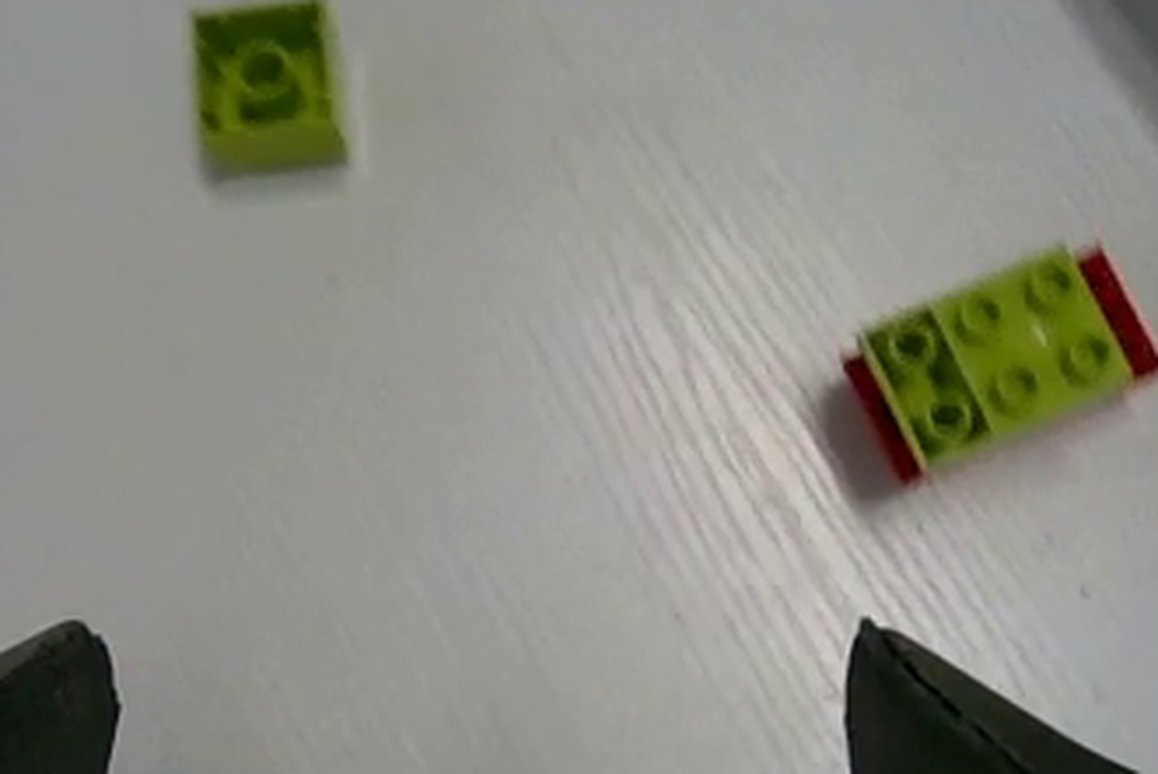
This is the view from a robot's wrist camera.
Prompt: Looking at this image, is the green brick at pixel x=267, y=75 too wide for a gripper whose fingers open to 1 cm?
Response: Yes

Prompt: Right or left? Which way must the green brick at pixel x=267, y=75 be moved for it to appear horizontally centred in the photo?
Response: Right

